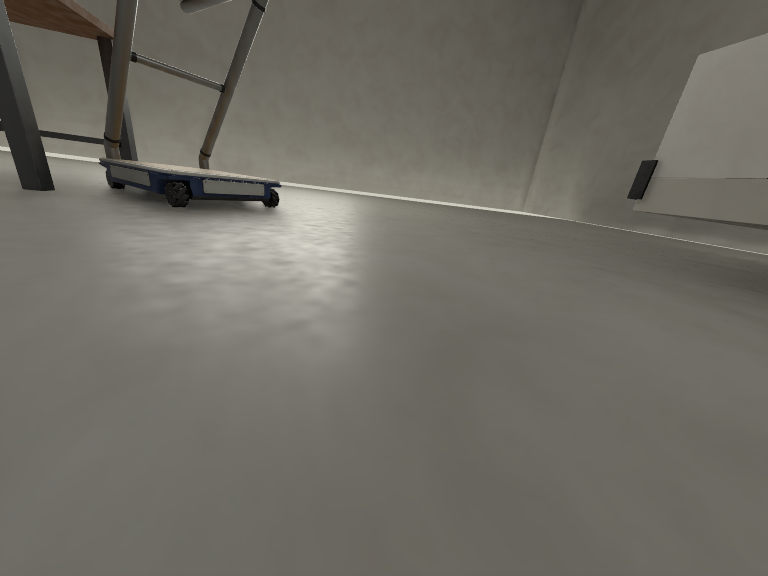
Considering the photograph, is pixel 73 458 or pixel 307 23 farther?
pixel 307 23

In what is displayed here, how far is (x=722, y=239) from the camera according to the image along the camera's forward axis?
3.453 metres

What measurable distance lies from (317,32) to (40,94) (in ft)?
14.401

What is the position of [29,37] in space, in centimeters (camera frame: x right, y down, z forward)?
(-514.1, -363.3, 399.8)

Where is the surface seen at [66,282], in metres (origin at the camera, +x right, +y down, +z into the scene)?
(-0.456, -0.008, 0.396)

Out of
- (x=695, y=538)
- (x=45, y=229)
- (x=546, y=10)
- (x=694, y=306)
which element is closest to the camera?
(x=695, y=538)

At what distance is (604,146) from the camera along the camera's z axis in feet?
16.124

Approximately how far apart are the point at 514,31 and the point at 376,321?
294.37 inches

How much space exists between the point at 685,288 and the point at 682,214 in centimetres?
41.1

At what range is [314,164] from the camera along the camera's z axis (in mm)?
5414

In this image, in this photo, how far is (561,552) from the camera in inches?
6.35

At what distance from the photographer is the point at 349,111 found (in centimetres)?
521.7

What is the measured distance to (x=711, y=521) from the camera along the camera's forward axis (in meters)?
0.190

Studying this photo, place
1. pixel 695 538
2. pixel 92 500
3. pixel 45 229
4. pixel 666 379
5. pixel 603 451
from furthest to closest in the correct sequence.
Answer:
pixel 45 229, pixel 666 379, pixel 603 451, pixel 695 538, pixel 92 500

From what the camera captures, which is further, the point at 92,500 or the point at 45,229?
the point at 45,229

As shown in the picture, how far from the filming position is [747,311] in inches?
28.15

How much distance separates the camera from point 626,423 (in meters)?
0.269

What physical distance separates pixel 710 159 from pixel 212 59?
6.256 meters

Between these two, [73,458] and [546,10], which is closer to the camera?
[73,458]

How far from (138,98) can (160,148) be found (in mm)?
738

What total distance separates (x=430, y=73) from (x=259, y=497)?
6.712 meters

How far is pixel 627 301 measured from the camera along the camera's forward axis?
663mm

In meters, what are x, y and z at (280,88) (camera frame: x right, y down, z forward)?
(-1.824, -3.516, 4.859)
